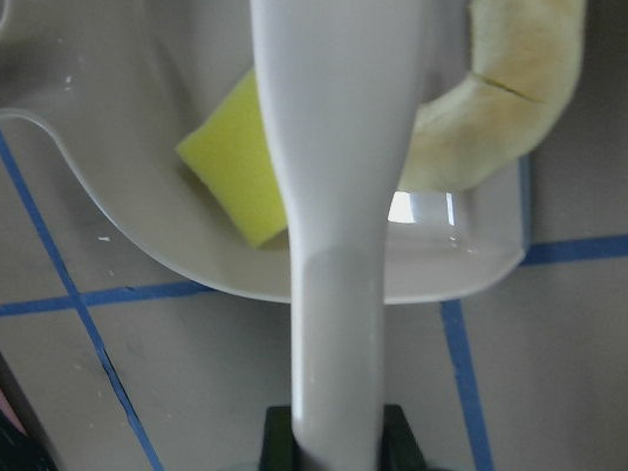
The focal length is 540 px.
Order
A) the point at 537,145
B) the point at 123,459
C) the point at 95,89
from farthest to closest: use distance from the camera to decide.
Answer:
1. the point at 123,459
2. the point at 95,89
3. the point at 537,145

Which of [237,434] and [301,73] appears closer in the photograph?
[301,73]

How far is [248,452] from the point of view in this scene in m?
0.35

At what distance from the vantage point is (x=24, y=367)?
40.7cm

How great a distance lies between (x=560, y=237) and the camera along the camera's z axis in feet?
0.74

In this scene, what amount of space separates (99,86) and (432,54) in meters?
0.14

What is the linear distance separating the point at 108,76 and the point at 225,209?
79 millimetres

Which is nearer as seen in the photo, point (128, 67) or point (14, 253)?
point (128, 67)

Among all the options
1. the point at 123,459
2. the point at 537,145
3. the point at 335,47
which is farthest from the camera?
the point at 123,459

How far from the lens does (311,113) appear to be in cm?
13.4

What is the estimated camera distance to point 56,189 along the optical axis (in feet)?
1.03

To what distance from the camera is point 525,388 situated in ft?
0.85

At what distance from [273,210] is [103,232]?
14.1cm

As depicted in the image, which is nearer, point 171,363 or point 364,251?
point 364,251

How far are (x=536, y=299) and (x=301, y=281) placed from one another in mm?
143

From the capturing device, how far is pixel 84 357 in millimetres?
374

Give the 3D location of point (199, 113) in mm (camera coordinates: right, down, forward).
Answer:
(-54, -57, 254)

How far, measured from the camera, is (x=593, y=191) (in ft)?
0.70

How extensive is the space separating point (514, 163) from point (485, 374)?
0.355ft

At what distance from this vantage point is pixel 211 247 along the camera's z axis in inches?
9.17

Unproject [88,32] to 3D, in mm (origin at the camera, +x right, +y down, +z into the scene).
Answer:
(-100, -90, 238)

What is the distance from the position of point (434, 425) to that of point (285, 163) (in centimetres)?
20.6

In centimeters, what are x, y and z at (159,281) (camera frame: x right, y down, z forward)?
(-9.1, 2.7, 31.7)
